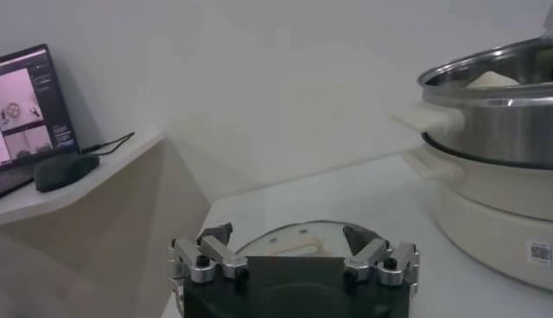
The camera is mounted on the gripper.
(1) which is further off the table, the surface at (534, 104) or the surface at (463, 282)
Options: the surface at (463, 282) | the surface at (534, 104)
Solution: the surface at (534, 104)
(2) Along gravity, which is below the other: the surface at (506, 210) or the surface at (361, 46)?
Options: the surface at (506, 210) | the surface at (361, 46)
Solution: the surface at (506, 210)
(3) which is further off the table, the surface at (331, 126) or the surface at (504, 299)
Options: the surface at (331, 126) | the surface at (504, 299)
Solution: the surface at (331, 126)
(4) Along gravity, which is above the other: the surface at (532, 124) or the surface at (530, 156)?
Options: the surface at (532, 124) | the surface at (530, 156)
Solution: the surface at (532, 124)
